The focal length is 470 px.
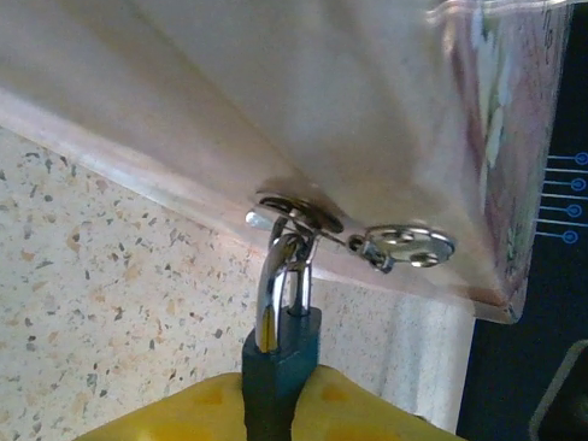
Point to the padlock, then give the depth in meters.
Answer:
(281, 354), 0.080 meters

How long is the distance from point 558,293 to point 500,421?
190 millimetres

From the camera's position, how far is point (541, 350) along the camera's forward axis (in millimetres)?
646

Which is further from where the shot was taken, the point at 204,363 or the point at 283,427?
the point at 204,363

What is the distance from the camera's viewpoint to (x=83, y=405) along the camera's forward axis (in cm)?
11.6

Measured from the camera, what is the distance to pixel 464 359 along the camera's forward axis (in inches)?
23.89

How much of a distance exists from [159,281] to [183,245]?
13mm

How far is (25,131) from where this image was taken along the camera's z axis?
0.094 metres

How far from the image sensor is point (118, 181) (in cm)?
11.7

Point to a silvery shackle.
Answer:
(281, 282)

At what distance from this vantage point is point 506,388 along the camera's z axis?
65.4 centimetres

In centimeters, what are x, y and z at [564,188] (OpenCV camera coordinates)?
(37.6, -4.4, 67.7)

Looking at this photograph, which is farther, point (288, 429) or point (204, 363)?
point (204, 363)

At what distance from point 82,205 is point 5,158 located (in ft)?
0.069

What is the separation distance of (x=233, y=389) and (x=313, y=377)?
0.050 ft

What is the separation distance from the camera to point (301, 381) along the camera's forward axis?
8.4cm

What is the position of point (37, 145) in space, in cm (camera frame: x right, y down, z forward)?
(-5.5, -1.6, 9.8)

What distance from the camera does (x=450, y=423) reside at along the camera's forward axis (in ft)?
1.885

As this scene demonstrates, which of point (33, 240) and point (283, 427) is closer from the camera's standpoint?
point (283, 427)
